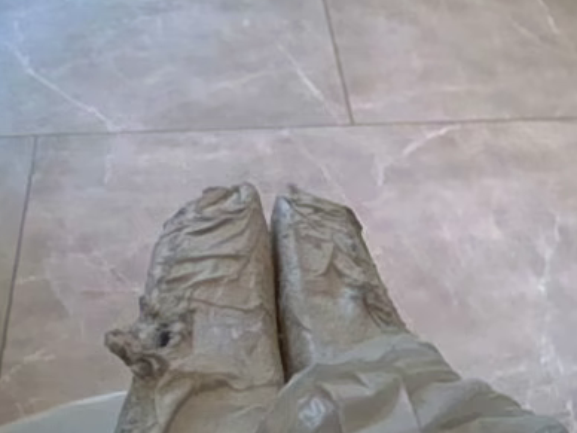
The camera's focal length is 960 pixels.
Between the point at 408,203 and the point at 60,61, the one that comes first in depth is the point at 408,203.
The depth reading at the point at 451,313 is 103.3 centimetres.
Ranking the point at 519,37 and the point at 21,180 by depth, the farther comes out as the point at 519,37.
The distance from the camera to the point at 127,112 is 128.8 centimetres.
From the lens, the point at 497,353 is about 99.4 centimetres away.
